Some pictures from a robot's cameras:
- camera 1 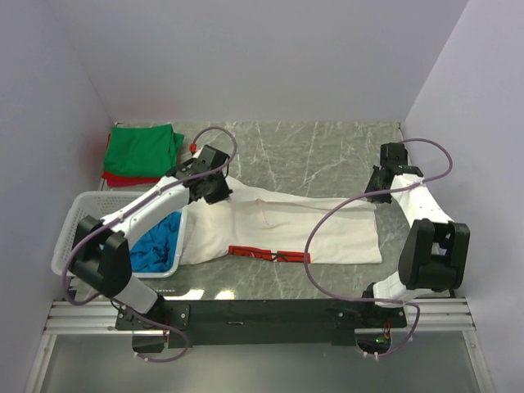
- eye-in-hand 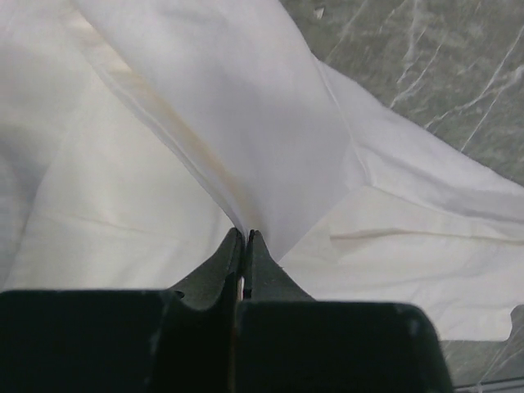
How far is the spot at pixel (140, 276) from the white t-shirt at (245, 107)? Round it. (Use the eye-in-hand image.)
Somewhere around 16 cm.

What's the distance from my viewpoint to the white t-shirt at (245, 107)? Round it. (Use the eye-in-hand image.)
I'd estimate 23 cm.

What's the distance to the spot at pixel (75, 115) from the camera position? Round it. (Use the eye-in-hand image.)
About 21 cm.

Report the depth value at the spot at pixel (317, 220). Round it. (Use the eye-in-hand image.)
About 29 cm from the camera.

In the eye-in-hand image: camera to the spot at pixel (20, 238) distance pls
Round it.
Close to 22 cm.

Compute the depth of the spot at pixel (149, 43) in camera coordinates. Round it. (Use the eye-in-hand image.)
Looks like 20 cm.

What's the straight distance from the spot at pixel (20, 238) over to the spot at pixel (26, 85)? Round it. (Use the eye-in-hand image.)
Straight line: 11 cm.

